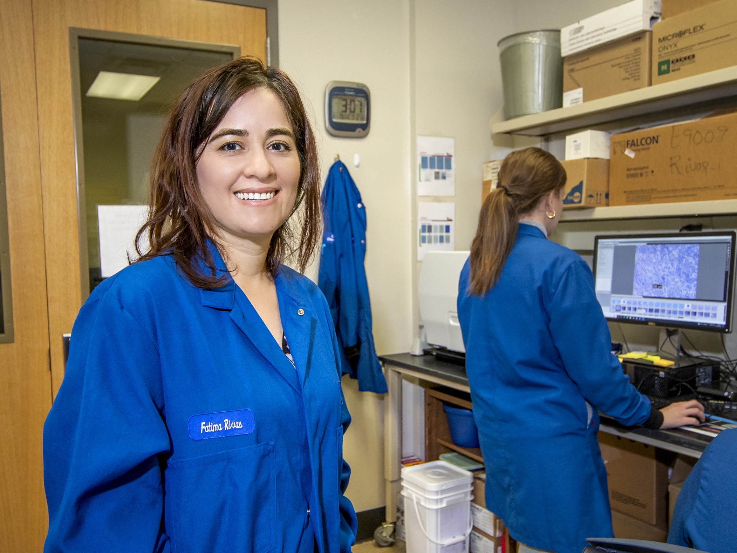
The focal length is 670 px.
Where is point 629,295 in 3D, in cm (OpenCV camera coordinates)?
(95, 7, 232)

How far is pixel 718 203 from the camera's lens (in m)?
1.94

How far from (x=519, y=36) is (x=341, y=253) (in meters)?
1.20

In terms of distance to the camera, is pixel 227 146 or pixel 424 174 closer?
pixel 227 146

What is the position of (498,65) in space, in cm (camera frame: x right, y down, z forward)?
(65, -106, 330)

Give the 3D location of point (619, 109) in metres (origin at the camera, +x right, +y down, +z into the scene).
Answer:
(0.95, -0.63, 2.43)

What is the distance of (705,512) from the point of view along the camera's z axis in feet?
3.10

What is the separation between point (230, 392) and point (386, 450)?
219 centimetres

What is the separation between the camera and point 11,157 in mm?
2539

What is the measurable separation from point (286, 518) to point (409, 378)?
6.92ft

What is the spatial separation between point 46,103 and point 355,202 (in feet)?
3.87

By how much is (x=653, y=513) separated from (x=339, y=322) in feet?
4.81

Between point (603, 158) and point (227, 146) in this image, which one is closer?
point (227, 146)

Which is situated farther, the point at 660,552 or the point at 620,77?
the point at 620,77

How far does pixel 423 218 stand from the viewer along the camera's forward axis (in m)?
3.13

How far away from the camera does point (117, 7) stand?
2666 millimetres

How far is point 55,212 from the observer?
261 cm

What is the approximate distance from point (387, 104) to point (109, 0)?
3.75ft

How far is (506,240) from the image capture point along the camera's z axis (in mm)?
1744

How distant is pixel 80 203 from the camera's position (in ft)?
8.62

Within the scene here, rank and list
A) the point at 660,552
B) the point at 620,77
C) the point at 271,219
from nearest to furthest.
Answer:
the point at 660,552 → the point at 271,219 → the point at 620,77

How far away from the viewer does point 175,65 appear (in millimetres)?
2772

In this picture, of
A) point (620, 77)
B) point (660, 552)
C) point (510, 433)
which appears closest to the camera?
point (660, 552)
